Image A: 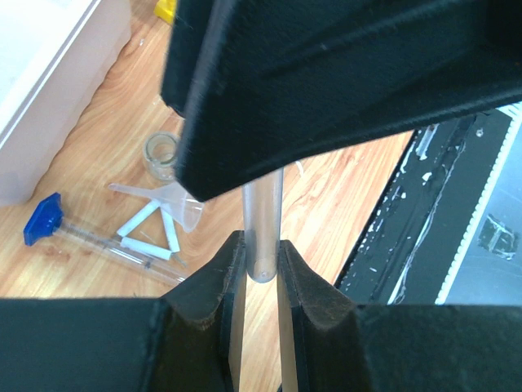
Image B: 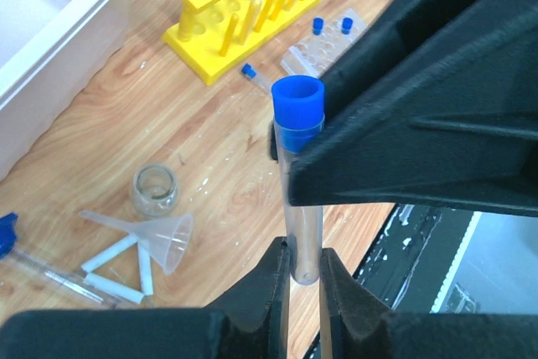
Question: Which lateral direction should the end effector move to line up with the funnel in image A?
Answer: left

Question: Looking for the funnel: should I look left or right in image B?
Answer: left

